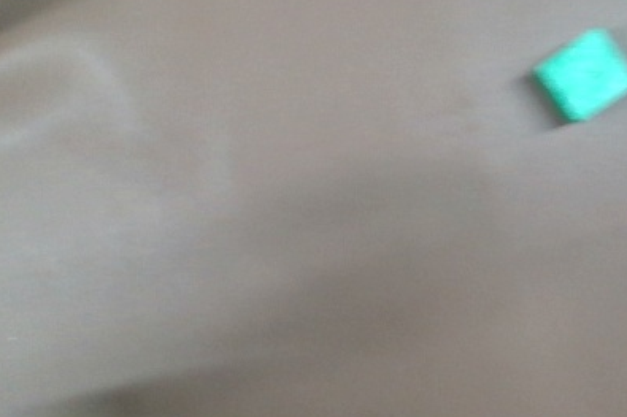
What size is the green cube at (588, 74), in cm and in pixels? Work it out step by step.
True size ~ 5.7 cm
Endpoints: (551, 100), (621, 53)
Size in pixels = sqrt((621 - 551)**2 + (100 - 53)**2) = 84 px
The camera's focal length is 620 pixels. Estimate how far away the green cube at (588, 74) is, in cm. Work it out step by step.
Depth = focal length * true size / size in pixels = 620 * 5.7 / 84 = 42.1 cm
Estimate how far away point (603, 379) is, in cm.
50.7
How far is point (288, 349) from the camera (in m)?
0.542
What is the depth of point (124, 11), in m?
0.529
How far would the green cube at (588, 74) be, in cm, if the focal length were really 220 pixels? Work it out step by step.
Depth = focal length * true size / size in pixels = 220 * 5.7 / 84 = 14.9 cm
